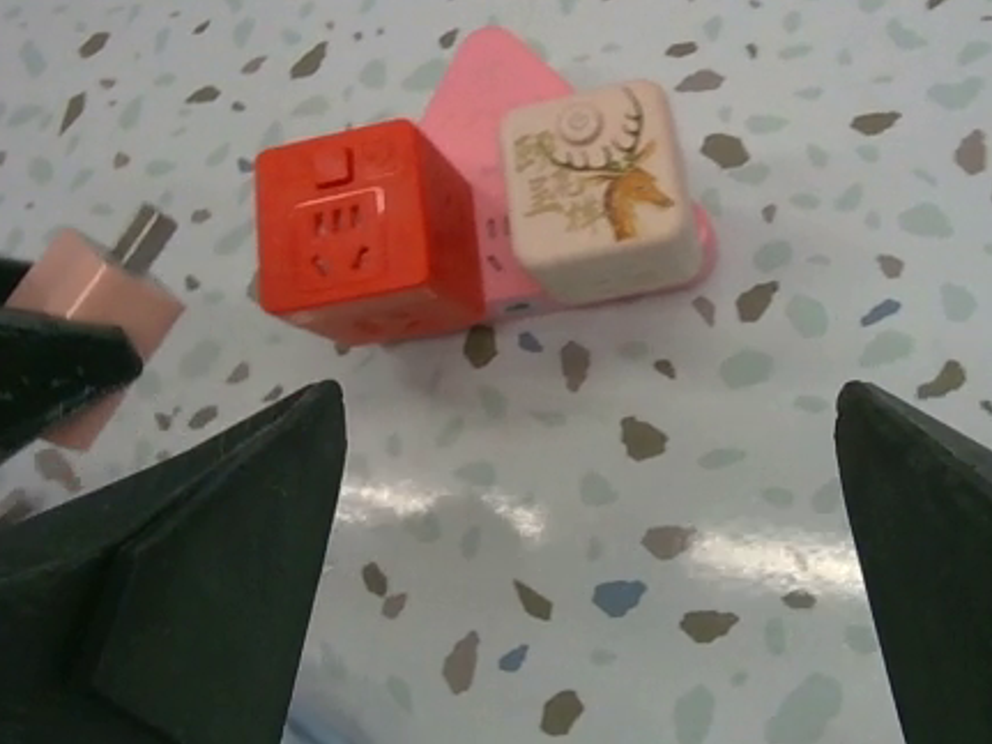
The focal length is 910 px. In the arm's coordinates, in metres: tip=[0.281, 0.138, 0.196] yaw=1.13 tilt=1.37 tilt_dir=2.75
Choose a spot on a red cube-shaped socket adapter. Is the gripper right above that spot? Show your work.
Red cube-shaped socket adapter: pixel (364, 215)
Going straight down, the gripper lands at: (718, 597)
Offset right in the image ≈ -0.096 m
Offset up in the image ≈ 0.106 m
Image right, in the arm's axes = (cos(yaw), sin(yaw)) = (cos(1.13), sin(1.13)) = (0.427, 0.904)
Image up, in the arm's axes = (-sin(yaw), cos(yaw)) = (-0.904, 0.427)
Move = offset right × image right + offset up × image up = -0.096 × (0.427, 0.904) + 0.106 × (-0.904, 0.427) = (-0.137, -0.042) m
Target = tip + move = (0.281, 0.138) + (-0.137, -0.042) = (0.144, 0.096) m
Distance to move = √((-0.137)² + (-0.042)²) = 0.143 m
Lined up (within 0.02 m)? 0.143 ≥ 0.02, so no
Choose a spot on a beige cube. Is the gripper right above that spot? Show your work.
Beige cube: pixel (606, 226)
Going straight down, the gripper lands at: (718, 597)
Offset right in the image ≈ -0.018 m
Offset up in the image ≈ 0.095 m
Image right, in the arm's axes = (cos(yaw), sin(yaw)) = (cos(1.13), sin(1.13)) = (0.427, 0.904)
Image up, in the arm's axes = (-sin(yaw), cos(yaw)) = (-0.904, 0.427)
Move = offset right × image right + offset up × image up = -0.018 × (0.427, 0.904) + 0.095 × (-0.904, 0.427) = (-0.094, 0.024) m
Target = tip + move = (0.281, 0.138) + (-0.094, 0.024) = (0.187, 0.162) m
Distance to move = √((-0.094)² + 0.024²) = 0.097 m
Lined up (within 0.02 m)? 0.097 ≥ 0.02, so no
